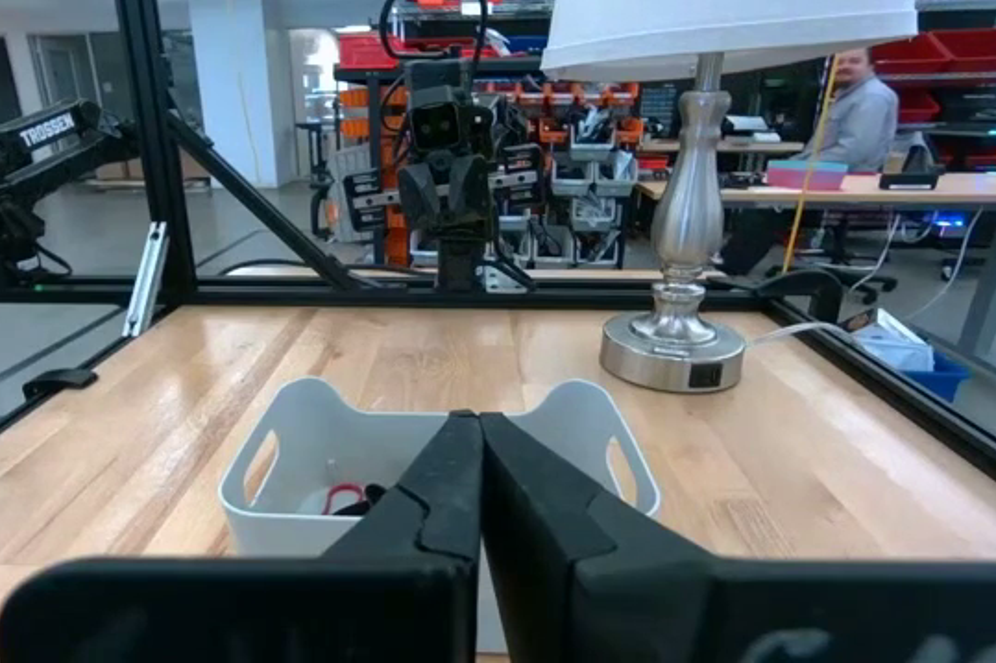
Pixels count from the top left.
Question: Could you work out how far sideways the hand needs to shift to line up with the white bin at (342, 444)?
Answer: 56 mm left

Question: Forward gap along the gripper's pointing direction between gripper tips and the white bin at (342, 444)?
Answer: ~221 mm

